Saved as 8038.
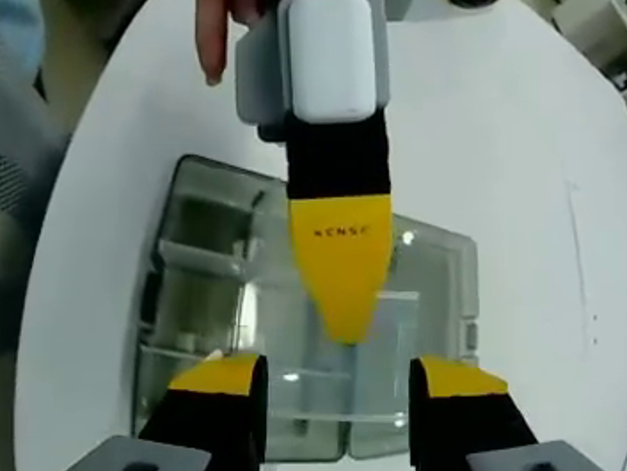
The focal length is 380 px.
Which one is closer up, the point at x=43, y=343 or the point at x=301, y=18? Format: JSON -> {"answer": "point at x=301, y=18"}
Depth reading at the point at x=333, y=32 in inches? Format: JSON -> {"answer_in": 3.1}
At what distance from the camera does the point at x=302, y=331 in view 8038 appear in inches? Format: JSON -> {"answer_in": 9.6}
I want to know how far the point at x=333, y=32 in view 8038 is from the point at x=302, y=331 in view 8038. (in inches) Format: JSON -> {"answer_in": 7.9}
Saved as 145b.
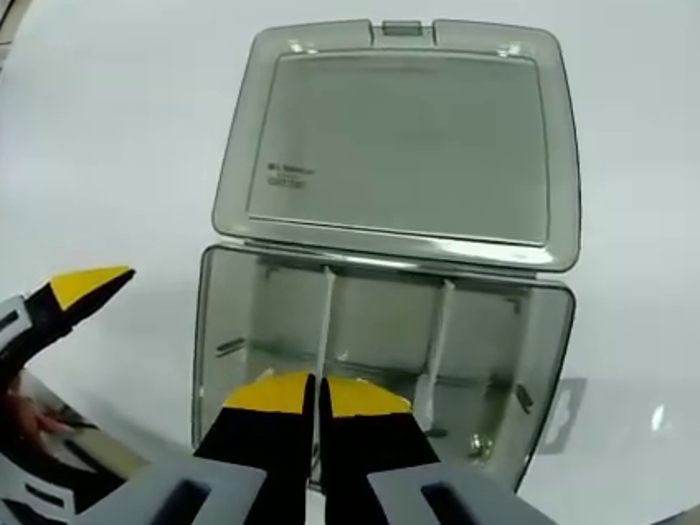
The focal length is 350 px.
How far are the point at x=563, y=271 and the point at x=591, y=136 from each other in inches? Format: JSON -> {"answer_in": 3.6}
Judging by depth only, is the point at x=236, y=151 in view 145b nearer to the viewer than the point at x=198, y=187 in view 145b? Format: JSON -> {"answer": true}
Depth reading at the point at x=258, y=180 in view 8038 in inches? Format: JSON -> {"answer_in": 8.4}
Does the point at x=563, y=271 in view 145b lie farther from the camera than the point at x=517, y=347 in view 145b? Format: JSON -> {"answer": false}
